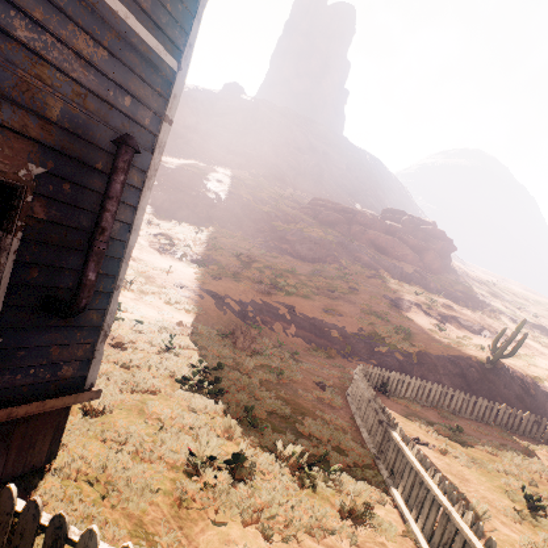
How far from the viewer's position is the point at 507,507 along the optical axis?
28.8 feet

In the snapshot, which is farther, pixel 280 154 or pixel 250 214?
pixel 280 154

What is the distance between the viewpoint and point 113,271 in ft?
16.0

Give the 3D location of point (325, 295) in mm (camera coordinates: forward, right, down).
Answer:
(27967, 3289, 1451)

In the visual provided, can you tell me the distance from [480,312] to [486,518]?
35176mm

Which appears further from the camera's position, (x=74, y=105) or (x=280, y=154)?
(x=280, y=154)

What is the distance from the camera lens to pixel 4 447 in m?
4.23

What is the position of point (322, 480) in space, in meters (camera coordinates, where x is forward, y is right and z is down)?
(6.97, 0.80, 3.47)

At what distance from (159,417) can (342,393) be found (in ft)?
26.9

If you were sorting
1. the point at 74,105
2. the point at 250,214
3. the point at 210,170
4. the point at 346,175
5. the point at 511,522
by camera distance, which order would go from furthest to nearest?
the point at 346,175, the point at 210,170, the point at 250,214, the point at 511,522, the point at 74,105

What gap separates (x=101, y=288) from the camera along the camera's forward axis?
4.77 meters

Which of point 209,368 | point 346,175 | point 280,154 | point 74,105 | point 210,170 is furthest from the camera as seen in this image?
point 346,175

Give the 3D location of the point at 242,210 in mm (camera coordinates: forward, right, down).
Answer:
(43719, -3376, -6419)

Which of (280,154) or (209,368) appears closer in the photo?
(209,368)

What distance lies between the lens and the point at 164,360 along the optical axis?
10.6m

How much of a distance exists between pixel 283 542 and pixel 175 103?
17.9 feet

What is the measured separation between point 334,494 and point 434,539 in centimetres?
151

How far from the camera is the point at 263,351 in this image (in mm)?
15523

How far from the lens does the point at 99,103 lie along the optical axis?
13.4 feet

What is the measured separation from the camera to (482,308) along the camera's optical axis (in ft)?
136

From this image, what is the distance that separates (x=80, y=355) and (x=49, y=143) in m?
2.40

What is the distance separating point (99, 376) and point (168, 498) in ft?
13.0

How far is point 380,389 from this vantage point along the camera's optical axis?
51.1 ft
